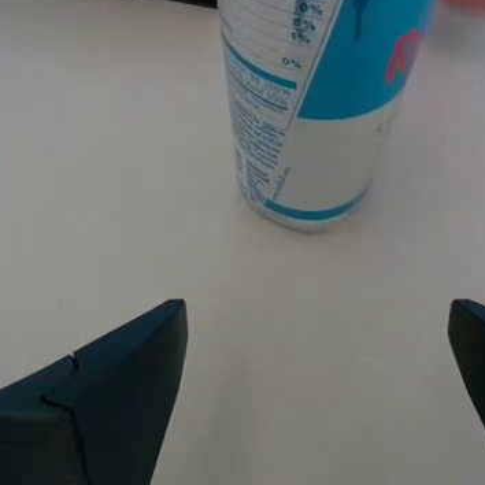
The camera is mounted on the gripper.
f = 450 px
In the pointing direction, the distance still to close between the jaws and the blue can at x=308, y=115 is 1.0 inches.
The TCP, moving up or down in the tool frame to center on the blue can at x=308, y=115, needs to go 1.8 inches up.
